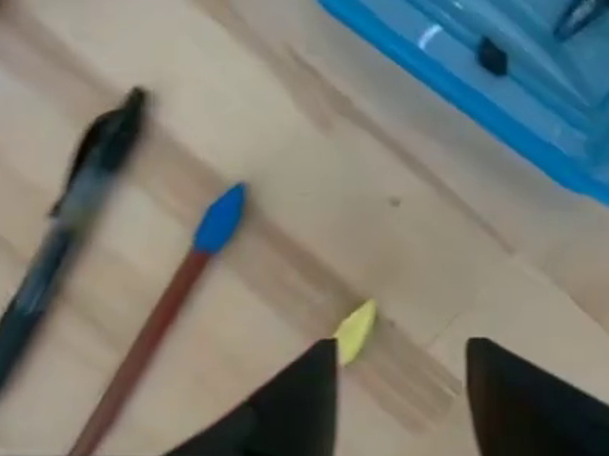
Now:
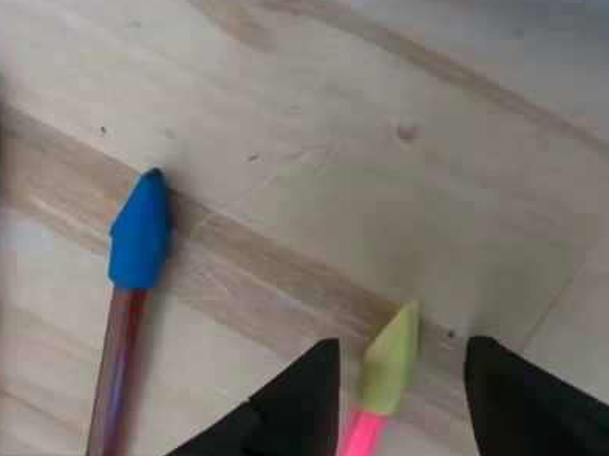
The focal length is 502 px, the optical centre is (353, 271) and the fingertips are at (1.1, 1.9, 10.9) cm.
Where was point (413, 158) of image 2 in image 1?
[395, 216]
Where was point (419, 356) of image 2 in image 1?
[372, 332]
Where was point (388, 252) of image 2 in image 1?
[366, 266]
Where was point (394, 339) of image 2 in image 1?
[364, 314]
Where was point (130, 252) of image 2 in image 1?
[213, 228]
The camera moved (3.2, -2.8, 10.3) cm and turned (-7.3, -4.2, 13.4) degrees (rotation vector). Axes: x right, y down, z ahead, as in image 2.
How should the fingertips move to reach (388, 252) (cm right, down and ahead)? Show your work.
Match in image 1: (366, 266)
Lens distortion: small
Without the rotation = (366, 266) rotated by (7.3, 4.2, -13.4) degrees = (394, 195)
Shift in y = 195 - 252 = -57 px
Pixels from centre = 195 - 271 = -76 px
Depth = (focal length * move down - pixels from centre * move ahead) / shift = (502 * (-2.8) - (-76) * 10.3) / (-57) = (-1405.6 - (-782.8)) / (-57) = -622.8 / (-57) = 10.9 cm
Right of the camera = (x - centre x) * depth / focal length = (388 - 353) * 10.9 / 502 = 0.8 cm
Down from the camera = (y - centre y) * depth / focal length = (252 - 271) * 10.9 / 502 = -0.4 cm
From the fingertips = (right, down, depth) - fingertips = (0.8, -0.4, 10.9) - (1.1, 1.9, 10.9) = (-0.3, -2.3, 0.0) cm
Between the fingers? no
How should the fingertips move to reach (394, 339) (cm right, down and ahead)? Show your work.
Match in image 1: (364, 314)
Lens distortion: small
Without the rotation = (364, 314) rotated by (7.3, 4.2, -13.4) degrees = (403, 242)
Shift in y = 242 - 339 = -97 px
Pixels from centre = 242 - 271 = -29 px
Depth = (focal length * move down - pixels from centre * move ahead) / shift = (502 * (-2.8) - (-29) * 10.3) / (-97) = (-1405.6 - (-298.7)) / (-97) = -1106.9 / (-97) = 11.4 cm
Right of the camera = (x - centre x) * depth / focal length = (394 - 353) * 11.4 / 502 = 0.9 cm
Down from the camera = (y - centre y) * depth / focal length = (339 - 271) * 11.4 / 502 = 1.5 cm
From the fingertips = (right, down, depth) - fingertips = (0.9, 1.5, 11.4) - (1.1, 1.9, 10.9) = (-0.2, -0.4, 0.5) cm
Between the fingers? maybe
